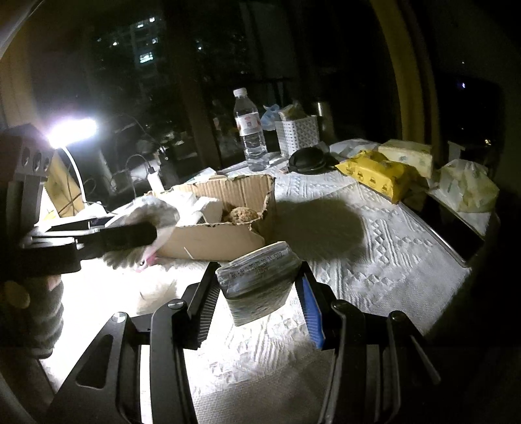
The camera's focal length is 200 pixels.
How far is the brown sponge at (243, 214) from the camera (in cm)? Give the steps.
Physical size ≈ 4.0 cm
Edge pixels: (229, 218), (256, 211)
Size in pixels = √((256 - 229)² + (218 - 211)²) = 28 px
Depth = focal length × physical size / size in pixels = 200 × 4.0 / 28 = 28.6 cm
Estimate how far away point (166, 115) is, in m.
0.517
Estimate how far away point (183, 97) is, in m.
0.504
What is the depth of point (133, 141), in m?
0.487
